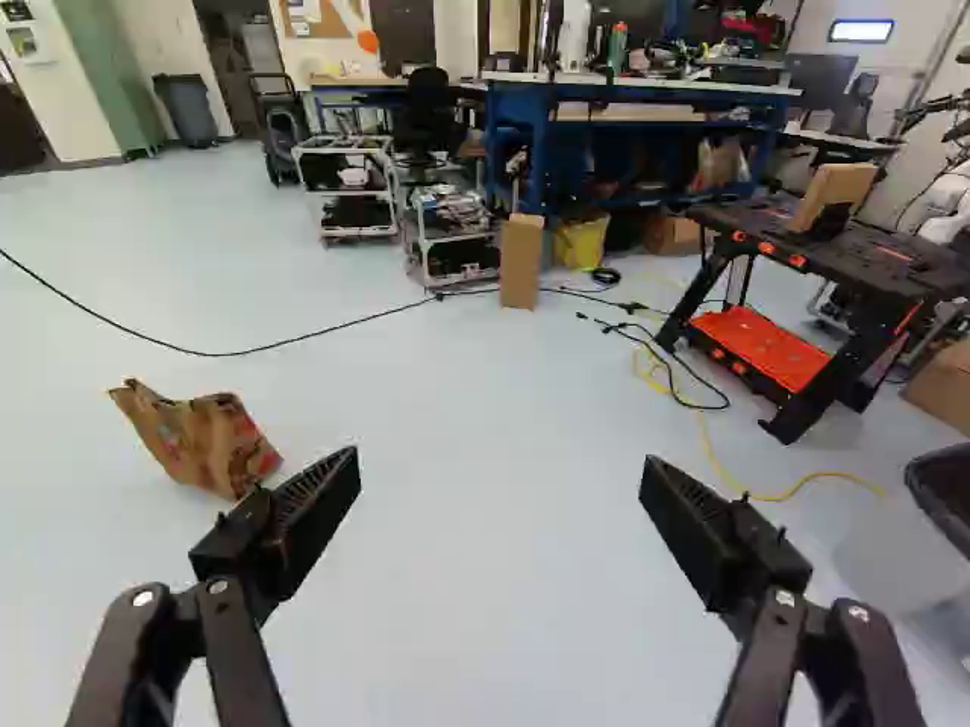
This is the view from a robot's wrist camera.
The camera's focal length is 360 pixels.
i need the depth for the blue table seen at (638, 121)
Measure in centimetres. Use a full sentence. The camera is separated from the blue table seen at (638, 121) by 198.2 cm.
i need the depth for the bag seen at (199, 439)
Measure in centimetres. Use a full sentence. The camera is separated from the bag seen at (199, 439) by 108.1 cm.
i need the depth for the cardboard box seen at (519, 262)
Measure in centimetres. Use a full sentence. The camera is separated from the cardboard box seen at (519, 262) by 191.0 cm.
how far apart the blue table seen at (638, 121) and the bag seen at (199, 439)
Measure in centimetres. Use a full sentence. Measured point to point, the blue table seen at (638, 121) and the bag seen at (199, 439) are 247.9 cm apart.
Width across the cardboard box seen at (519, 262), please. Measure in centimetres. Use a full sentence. For the cardboard box seen at (519, 262), the width is 20.6 cm.
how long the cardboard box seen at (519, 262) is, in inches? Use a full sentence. The longest side of the cardboard box seen at (519, 262) is approximately 18.9 in.
